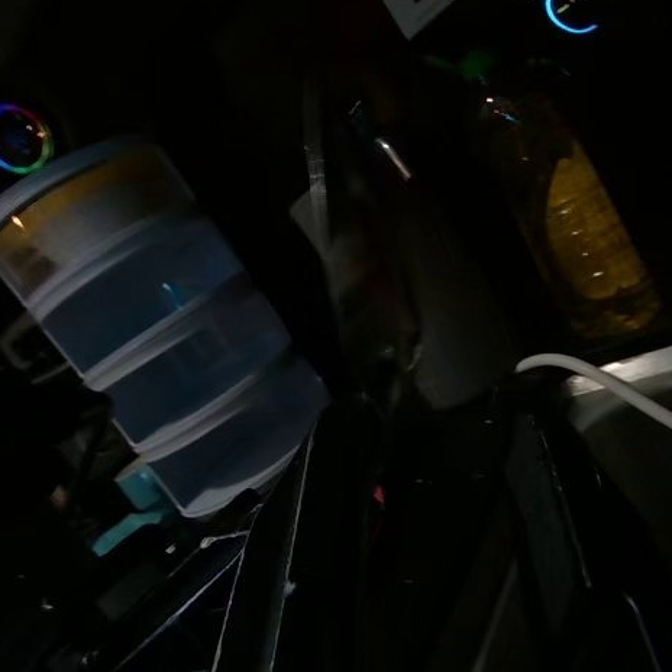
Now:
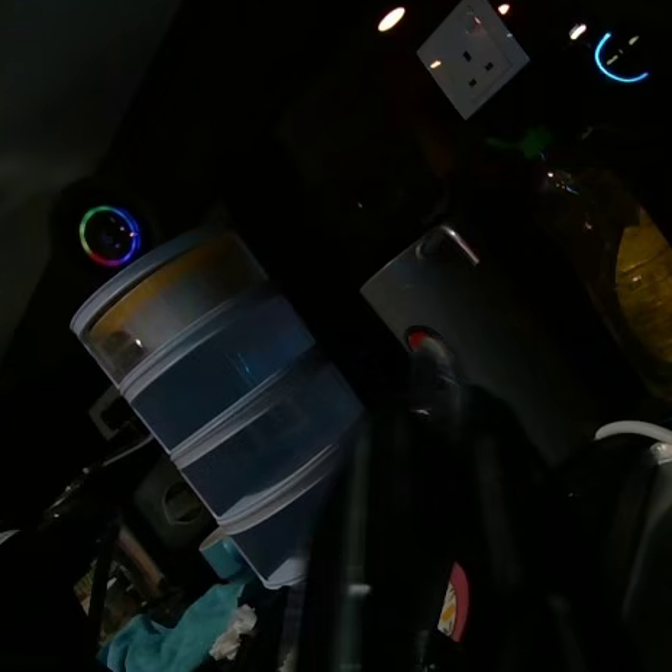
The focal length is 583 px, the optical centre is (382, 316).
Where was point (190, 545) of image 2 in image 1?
[106, 475]
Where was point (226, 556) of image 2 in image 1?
[144, 486]
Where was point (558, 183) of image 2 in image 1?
[497, 109]
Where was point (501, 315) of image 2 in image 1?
[432, 243]
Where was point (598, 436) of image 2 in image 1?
[519, 369]
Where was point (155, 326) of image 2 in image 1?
[67, 240]
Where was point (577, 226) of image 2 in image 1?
[512, 158]
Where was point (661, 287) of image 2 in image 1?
[589, 223]
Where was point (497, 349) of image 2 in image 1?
[426, 278]
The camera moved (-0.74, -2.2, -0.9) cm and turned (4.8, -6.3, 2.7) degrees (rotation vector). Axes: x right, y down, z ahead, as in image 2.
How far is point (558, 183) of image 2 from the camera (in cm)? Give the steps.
Same point in image 1: (497, 109)
Lens distortion: small
With the camera's turn undone = (497, 109) rotated by (-4.8, 6.3, -2.7) degrees = (552, 151)
Disparity in y = 151 - 183 = -32 px
Pixels from centre = 151 - 316 = -165 px
Depth = (focal length * move down - pixels from centre * move ahead) / disparity = (583 * (-2.2) - (-165) * (-0.9)) / (-32) = (-1282.6 - 148.5) / (-32) = -1431.1 / (-32) = 44.7 cm
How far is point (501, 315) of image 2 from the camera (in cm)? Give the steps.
Same point in image 1: (432, 243)
Lens distortion: small
With the camera's turn undone = (432, 243) rotated by (-4.8, 6.3, -2.7) degrees = (494, 288)
Disparity in y = 288 - 315 = -27 px
Pixels from centre = 288 - 316 = -28 px
Depth = (focal length * move down - pixels from centre * move ahead) / disparity = (583 * (-2.2) - (-28) * (-0.9)) / (-27) = (-1282.6 - 25.2) / (-27) = -1307.8 / (-27) = 48.4 cm
